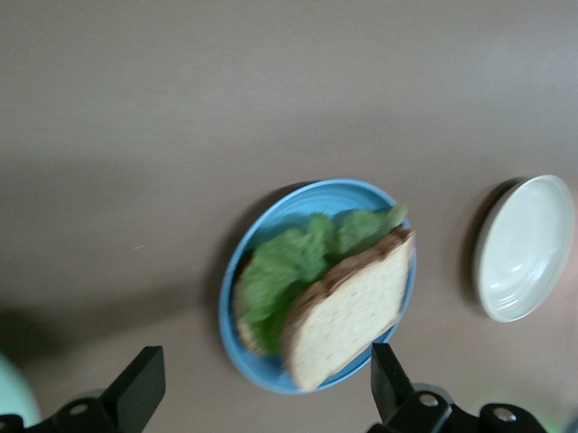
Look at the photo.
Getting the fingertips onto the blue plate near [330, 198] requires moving forty-four millimetres right, sixty-nine millimetres up and one hundred fifty-one millimetres forward.
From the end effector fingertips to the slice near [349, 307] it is one hundred twenty-three millimetres.
